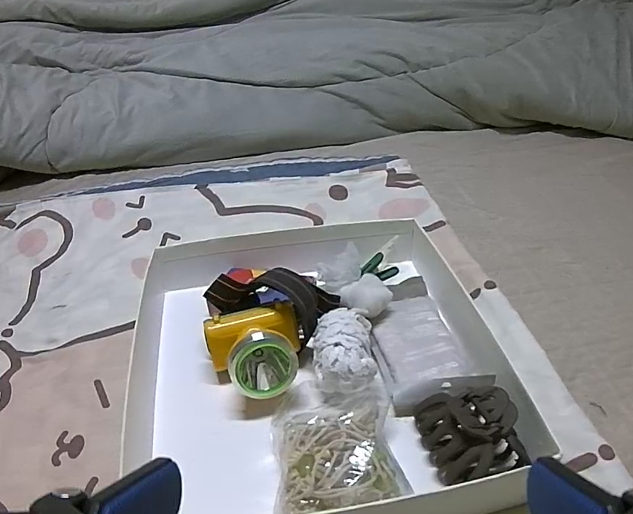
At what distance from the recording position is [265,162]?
809mm

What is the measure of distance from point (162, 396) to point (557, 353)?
13.89 inches

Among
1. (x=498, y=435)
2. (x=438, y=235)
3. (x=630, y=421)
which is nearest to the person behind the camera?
(x=498, y=435)

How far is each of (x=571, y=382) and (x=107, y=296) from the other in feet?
1.527

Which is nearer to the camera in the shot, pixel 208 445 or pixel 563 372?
pixel 208 445

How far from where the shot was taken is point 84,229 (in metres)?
0.628

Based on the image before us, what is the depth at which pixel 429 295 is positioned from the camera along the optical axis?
50.6 centimetres

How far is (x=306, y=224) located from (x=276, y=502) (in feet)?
1.248

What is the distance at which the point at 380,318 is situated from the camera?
0.464 metres

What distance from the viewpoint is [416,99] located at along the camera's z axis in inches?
35.24

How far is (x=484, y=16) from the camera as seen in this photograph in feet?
3.470

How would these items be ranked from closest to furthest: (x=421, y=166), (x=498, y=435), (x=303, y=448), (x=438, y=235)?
(x=498, y=435)
(x=303, y=448)
(x=438, y=235)
(x=421, y=166)

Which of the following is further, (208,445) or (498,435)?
(208,445)

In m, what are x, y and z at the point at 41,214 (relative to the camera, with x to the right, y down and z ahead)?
(-0.366, -0.066, 0.649)

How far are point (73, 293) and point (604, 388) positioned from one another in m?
0.542

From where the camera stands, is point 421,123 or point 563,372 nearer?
point 563,372

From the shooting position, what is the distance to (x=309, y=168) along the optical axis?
76.3cm

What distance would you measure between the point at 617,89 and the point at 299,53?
0.622 m

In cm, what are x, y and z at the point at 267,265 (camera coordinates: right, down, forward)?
(-5.0, 0.8, 55.1)

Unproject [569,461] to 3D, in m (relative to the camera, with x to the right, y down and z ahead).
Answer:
(0.171, 0.135, 0.315)

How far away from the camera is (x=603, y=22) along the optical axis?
39.58 inches

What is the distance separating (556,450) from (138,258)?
18.93 inches

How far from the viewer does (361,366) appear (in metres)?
0.390
